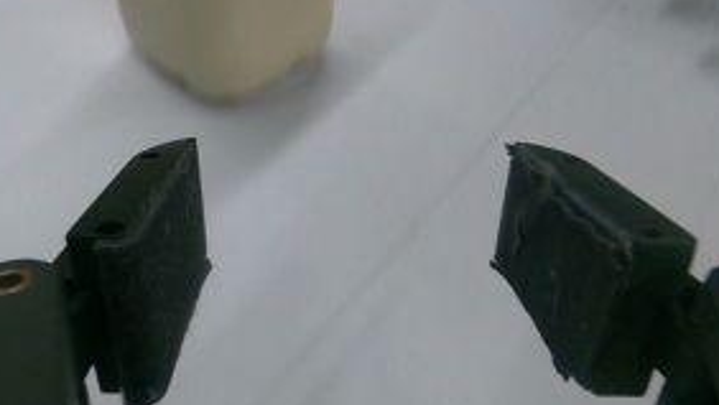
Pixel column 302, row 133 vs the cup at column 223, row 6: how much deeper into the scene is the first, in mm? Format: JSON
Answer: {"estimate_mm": 37}
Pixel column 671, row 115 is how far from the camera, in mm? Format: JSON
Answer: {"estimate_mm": 287}
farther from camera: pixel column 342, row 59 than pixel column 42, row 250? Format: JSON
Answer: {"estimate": true}
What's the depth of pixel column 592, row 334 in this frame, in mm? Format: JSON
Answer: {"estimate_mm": 87}
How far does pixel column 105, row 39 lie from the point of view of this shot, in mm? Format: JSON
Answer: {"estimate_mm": 270}
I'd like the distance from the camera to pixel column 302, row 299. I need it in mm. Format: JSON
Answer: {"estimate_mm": 195}
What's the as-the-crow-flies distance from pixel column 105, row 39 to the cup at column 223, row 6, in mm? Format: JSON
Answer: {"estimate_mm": 97}
